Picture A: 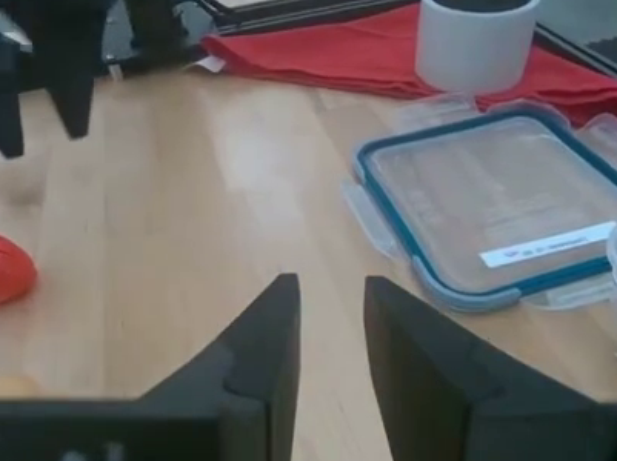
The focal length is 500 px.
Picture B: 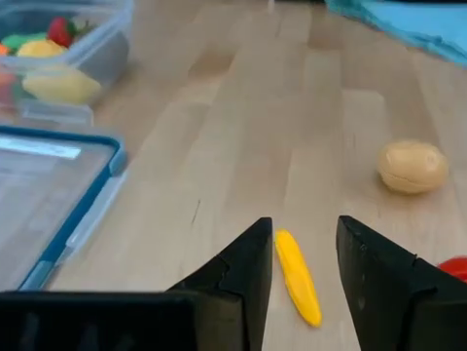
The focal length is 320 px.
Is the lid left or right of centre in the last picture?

left

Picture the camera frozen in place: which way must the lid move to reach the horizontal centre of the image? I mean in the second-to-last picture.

left

